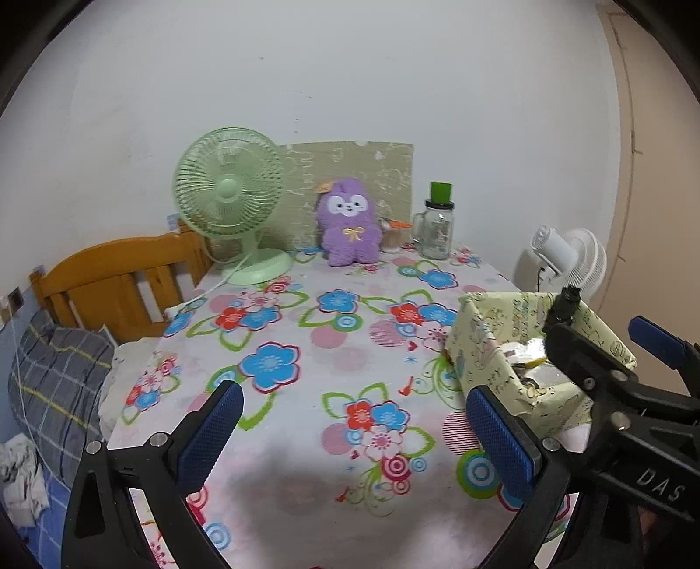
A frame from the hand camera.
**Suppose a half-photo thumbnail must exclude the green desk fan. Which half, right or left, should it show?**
right

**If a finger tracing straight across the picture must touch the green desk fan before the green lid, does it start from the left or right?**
left

